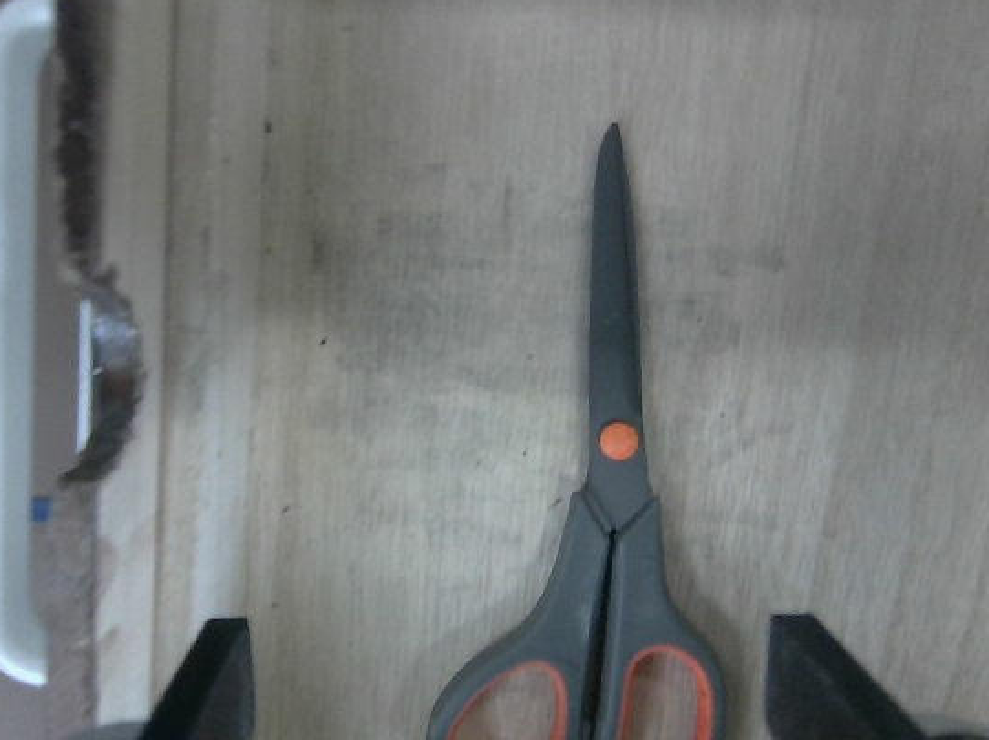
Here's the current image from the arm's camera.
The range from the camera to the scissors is 21.7 centimetres.
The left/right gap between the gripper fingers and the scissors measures 3.1 centimetres right.
